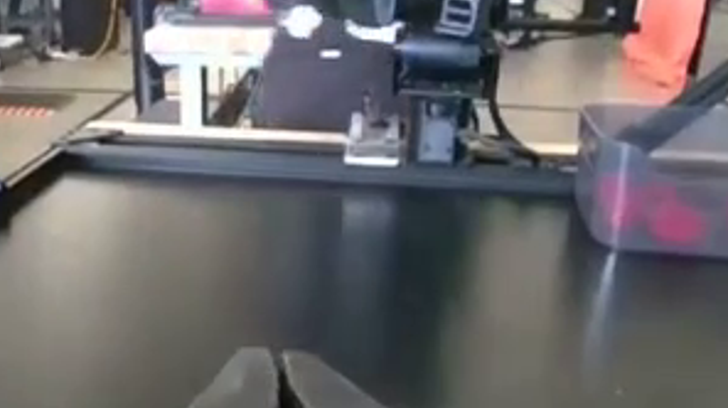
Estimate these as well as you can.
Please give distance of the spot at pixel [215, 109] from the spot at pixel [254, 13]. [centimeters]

24.0cm

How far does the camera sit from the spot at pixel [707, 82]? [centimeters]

72.1cm

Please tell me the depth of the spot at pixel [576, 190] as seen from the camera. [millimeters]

714mm

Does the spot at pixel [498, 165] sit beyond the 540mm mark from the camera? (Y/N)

Y

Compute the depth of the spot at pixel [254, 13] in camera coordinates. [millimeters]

1840mm

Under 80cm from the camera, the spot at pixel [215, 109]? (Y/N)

N

